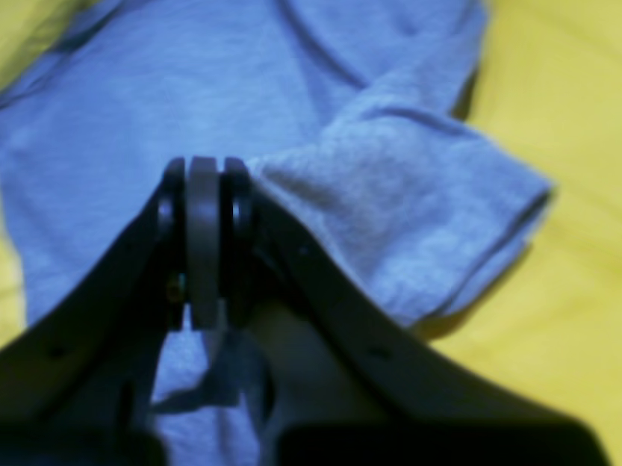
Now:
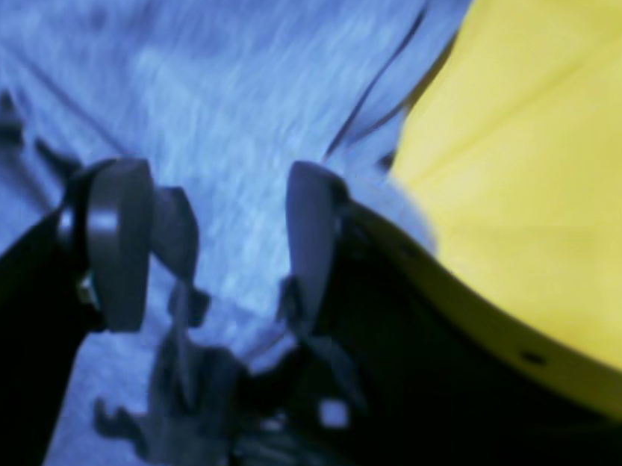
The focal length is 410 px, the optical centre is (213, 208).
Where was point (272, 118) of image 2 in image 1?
hidden
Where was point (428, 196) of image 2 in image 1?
hidden
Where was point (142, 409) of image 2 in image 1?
out of view
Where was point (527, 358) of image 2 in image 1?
on the gripper
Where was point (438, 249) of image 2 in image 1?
hidden
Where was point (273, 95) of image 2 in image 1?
hidden
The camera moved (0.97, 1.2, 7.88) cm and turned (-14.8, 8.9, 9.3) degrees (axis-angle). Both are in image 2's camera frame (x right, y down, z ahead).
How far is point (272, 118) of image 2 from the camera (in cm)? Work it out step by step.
In image 1: hidden, so can't triangulate
Depth by eye ≈ 16.3 cm
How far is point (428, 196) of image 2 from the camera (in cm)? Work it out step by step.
In image 1: hidden, so can't triangulate
Depth by eye ≈ 16.3 cm
